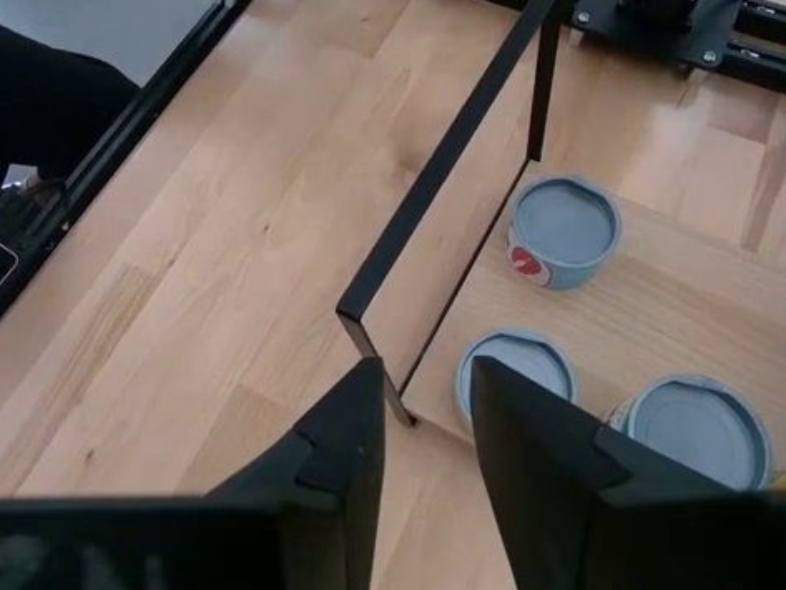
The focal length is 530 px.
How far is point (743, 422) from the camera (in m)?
0.25
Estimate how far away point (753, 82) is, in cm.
44.1
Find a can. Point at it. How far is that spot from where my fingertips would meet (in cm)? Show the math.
Where the fingertips would meet: pixel (434, 386), depth ≈ 10.9 cm
Can: pixel (567, 213), depth ≈ 32.9 cm
Forward = object depth - fingertip depth = 32.9 - 10.9 = 22.0 cm
Right of the fingertips ≈ 10.4 cm
Down from the fingertips ≈ -6.9 cm
Total distance = √(forward² + right² + down²) = √(22.0² + 10.4² + (-6.9)²) = 25.3 cm
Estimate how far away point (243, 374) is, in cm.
36.6
